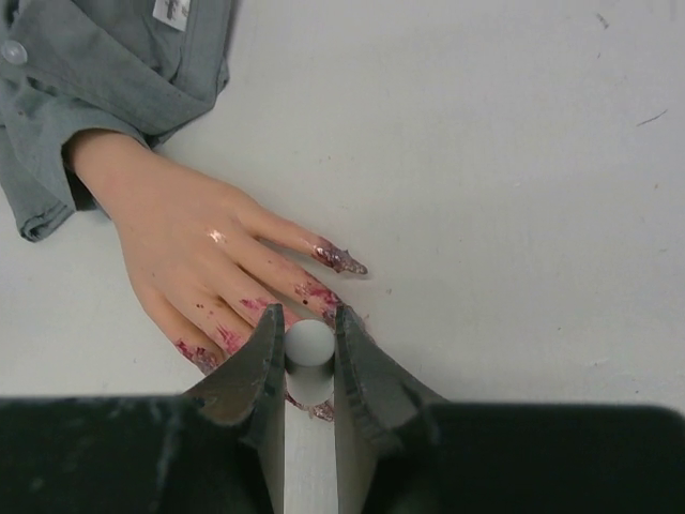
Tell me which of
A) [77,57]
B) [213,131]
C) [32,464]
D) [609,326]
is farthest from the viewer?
[213,131]

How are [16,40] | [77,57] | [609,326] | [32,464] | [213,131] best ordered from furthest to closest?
[213,131] → [77,57] → [16,40] → [609,326] → [32,464]

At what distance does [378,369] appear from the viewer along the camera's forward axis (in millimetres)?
92

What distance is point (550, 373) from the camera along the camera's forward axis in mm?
194

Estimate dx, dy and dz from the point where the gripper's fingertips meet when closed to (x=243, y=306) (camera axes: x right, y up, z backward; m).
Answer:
(-0.038, -0.004, -0.066)

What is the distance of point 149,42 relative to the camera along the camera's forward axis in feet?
1.025

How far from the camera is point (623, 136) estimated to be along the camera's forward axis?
0.224 meters

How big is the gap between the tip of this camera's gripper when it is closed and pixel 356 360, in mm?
54

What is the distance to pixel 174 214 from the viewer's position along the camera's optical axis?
0.773 ft

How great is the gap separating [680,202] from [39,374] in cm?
36.3

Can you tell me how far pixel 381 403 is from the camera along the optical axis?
0.073 metres

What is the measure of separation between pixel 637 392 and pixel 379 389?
150mm

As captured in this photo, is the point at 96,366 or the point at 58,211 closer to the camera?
the point at 96,366

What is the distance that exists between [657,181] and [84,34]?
12.15 inches

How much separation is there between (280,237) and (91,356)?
0.151 meters

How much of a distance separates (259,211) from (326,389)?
119mm

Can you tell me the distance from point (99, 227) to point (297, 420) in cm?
20.7

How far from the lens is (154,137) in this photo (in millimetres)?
331

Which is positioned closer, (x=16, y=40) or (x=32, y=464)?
(x=32, y=464)

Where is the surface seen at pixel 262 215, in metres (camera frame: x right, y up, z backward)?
(-0.041, 0.021, -0.232)

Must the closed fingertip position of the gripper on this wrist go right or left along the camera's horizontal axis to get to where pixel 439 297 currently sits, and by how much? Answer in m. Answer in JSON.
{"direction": "right", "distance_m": 0.055}

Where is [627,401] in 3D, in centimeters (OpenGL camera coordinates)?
(11.0, -5.6, -18.2)

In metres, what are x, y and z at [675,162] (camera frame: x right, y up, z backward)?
(0.148, 0.042, -0.211)

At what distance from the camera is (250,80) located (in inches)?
12.87

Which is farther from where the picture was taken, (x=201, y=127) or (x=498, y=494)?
(x=201, y=127)

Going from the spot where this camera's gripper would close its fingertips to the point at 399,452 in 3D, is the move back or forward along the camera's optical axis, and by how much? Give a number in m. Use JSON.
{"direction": "back", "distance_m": 0.104}

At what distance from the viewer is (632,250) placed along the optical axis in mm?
203
